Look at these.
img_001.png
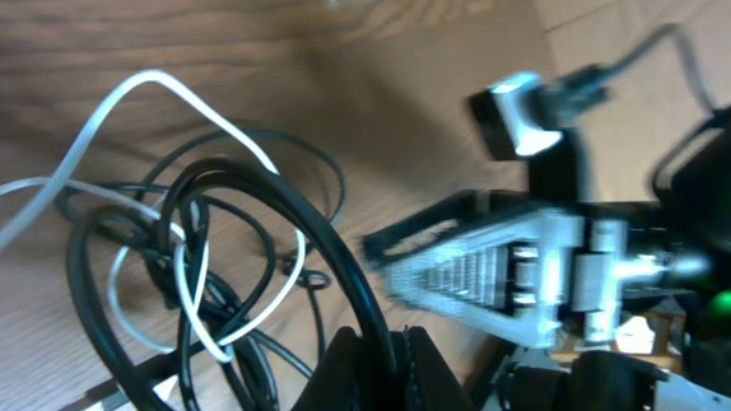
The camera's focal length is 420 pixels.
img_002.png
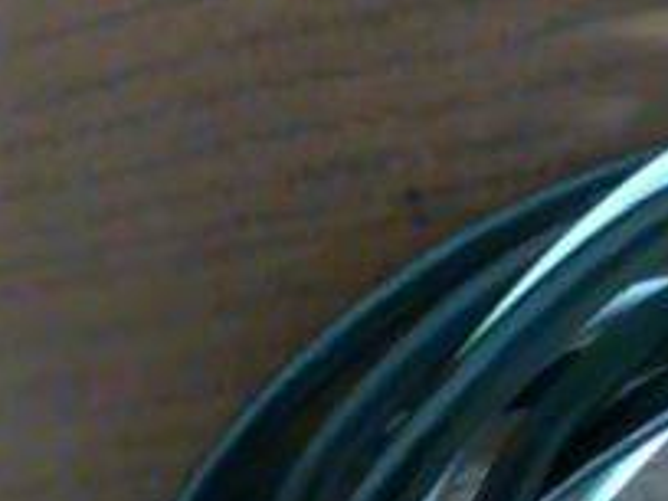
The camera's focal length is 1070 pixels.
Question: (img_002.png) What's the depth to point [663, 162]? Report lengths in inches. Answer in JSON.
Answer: {"answer_in": 4.1}

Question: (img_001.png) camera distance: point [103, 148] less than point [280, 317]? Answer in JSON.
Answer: {"answer": true}

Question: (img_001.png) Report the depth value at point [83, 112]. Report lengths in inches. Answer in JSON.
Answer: {"answer_in": 9.9}

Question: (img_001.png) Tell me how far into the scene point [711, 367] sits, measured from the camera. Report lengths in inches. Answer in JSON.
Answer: {"answer_in": 8.7}

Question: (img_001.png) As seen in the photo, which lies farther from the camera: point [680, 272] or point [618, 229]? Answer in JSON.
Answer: {"answer": "point [680, 272]"}

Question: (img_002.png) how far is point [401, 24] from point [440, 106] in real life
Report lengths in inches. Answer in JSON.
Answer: {"answer_in": 0.3}

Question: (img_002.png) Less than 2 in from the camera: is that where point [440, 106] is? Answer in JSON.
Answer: {"answer": false}

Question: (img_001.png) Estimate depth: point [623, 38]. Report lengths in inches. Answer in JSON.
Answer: {"answer_in": 28.1}

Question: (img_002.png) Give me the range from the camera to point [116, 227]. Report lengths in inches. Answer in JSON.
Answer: {"answer_in": 4.3}

